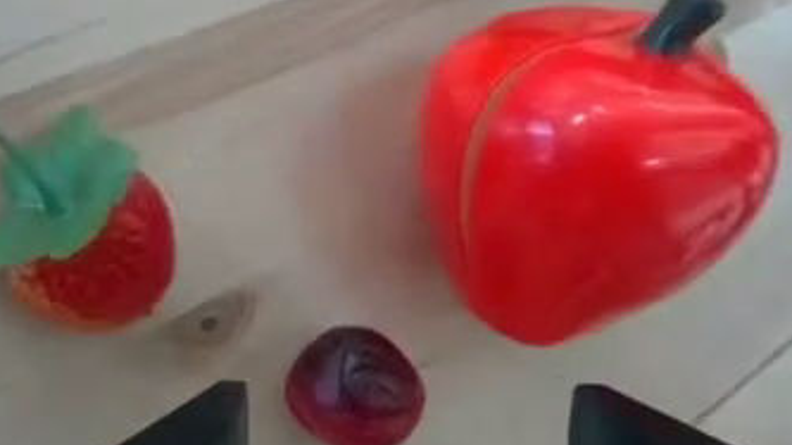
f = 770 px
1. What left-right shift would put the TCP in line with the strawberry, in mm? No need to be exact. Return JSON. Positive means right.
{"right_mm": -47}
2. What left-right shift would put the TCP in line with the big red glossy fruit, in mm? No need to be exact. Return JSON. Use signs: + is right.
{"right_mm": 27}
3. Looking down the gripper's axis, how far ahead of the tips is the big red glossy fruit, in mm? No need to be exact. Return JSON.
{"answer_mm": 17}
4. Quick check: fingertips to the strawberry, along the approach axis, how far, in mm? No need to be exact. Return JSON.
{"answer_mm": 10}
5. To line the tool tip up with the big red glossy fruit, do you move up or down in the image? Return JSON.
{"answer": "up"}
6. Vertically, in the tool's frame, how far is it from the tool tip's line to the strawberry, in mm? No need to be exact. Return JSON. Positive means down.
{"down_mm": -23}
